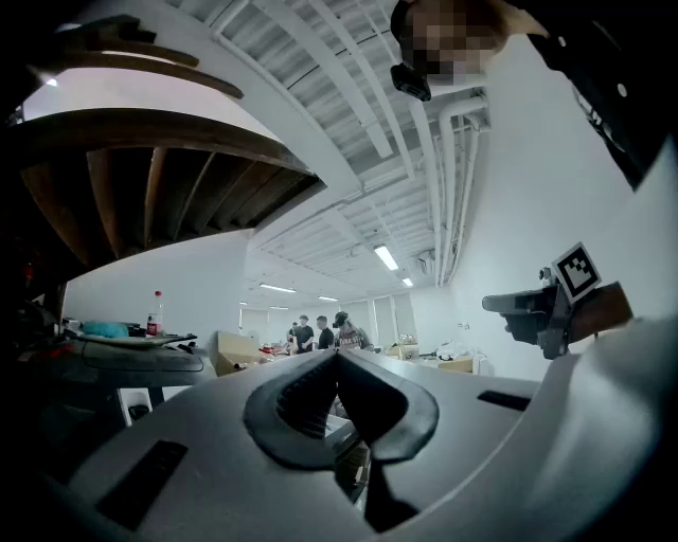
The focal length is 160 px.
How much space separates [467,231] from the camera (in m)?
2.143

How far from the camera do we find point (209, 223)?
56.03 inches

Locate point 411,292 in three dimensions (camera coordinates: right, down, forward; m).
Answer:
(2.722, 0.753, 5.367)

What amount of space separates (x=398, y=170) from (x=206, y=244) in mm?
2070

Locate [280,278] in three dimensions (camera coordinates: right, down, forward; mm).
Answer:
(-1546, 200, 4305)

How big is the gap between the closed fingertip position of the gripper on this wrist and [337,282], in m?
4.836

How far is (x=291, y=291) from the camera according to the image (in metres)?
4.885

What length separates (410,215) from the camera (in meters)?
2.150

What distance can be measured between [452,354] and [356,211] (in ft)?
10.061

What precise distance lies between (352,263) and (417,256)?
1.568m

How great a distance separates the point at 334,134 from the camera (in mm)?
1090

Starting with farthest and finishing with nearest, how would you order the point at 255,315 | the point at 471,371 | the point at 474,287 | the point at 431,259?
the point at 255,315 > the point at 431,259 > the point at 474,287 > the point at 471,371

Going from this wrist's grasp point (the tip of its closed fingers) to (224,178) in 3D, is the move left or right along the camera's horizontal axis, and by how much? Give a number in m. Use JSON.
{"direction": "left", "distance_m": 0.745}

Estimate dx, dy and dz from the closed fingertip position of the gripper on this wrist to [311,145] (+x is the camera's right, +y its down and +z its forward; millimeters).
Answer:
(-174, -943, 831)

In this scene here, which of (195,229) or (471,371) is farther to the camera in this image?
(471,371)

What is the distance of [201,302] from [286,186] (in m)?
1.418

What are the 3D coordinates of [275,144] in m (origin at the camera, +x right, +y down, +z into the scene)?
(-0.387, -0.830, 0.837)

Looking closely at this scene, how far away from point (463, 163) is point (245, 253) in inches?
103.51

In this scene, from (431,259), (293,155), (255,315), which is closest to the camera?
(293,155)

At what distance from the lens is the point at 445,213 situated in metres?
1.646

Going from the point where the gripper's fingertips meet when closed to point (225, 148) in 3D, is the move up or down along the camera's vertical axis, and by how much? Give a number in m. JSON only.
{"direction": "up", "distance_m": 0.617}

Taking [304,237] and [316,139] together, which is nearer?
[316,139]

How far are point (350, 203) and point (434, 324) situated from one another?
17.311 feet

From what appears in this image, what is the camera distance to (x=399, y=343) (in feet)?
16.660

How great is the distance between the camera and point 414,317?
515.2 centimetres

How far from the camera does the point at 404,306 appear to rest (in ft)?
17.621

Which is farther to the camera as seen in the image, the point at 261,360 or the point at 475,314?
the point at 475,314
